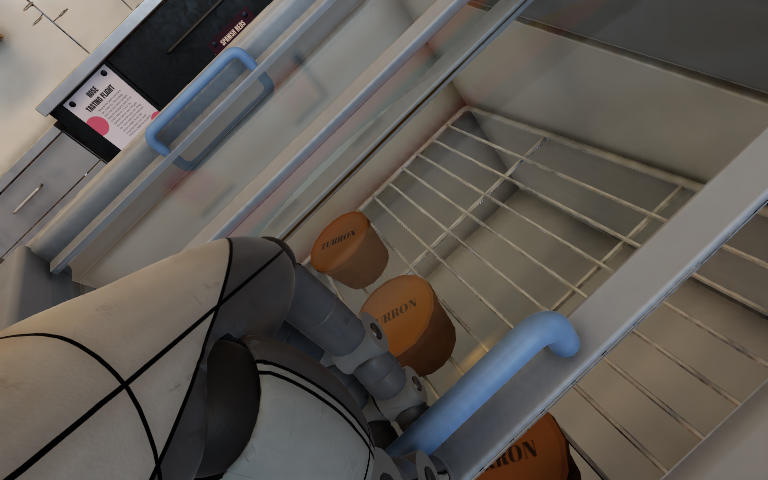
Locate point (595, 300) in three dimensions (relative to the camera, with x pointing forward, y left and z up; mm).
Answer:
(188, -87, -25)

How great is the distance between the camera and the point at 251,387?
0.08m

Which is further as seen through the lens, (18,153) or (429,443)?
(18,153)

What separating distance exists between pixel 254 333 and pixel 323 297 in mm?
51

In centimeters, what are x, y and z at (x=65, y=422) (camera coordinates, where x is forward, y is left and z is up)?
(5.4, 3.7, -2.1)

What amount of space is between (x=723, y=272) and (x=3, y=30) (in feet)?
9.04

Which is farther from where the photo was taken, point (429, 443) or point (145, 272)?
point (429, 443)

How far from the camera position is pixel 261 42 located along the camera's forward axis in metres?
0.54

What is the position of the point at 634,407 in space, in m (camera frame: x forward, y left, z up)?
(0.489, -0.267, -0.179)

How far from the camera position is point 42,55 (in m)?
2.13

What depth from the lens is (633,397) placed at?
496mm

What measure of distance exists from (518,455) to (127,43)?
1.87 m

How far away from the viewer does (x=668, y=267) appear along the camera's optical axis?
0.592 feet

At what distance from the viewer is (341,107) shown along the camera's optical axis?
355 millimetres

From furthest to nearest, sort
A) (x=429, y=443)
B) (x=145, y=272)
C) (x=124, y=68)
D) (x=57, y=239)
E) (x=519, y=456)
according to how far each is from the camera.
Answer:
(x=124, y=68), (x=57, y=239), (x=519, y=456), (x=429, y=443), (x=145, y=272)

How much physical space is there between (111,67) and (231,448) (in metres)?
1.96

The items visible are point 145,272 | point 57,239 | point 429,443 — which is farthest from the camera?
point 57,239

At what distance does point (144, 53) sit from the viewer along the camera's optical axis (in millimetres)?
1664

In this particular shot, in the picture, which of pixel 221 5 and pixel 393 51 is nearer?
pixel 393 51

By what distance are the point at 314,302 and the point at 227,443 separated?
0.233 ft

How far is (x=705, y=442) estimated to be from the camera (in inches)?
6.45

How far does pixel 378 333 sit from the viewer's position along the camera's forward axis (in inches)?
6.67

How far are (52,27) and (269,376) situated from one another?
8.894 ft
